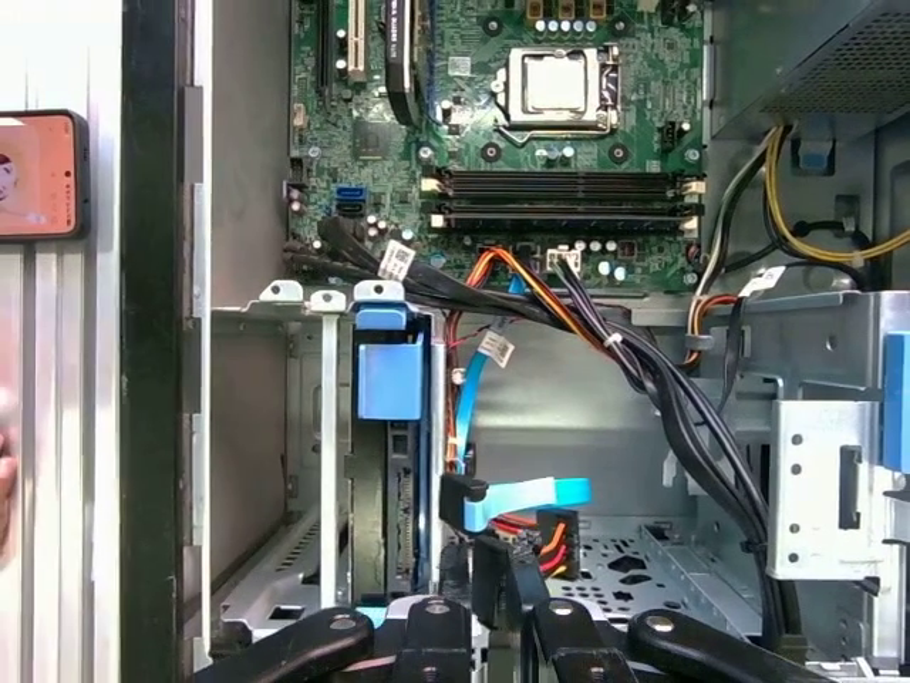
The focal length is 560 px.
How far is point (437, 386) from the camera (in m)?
0.20
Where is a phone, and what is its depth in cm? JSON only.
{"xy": [43, 143], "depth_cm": 34.0}
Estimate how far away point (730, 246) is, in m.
0.34
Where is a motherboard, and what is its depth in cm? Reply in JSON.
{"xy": [526, 127], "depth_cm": 32.8}
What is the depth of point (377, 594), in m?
0.20
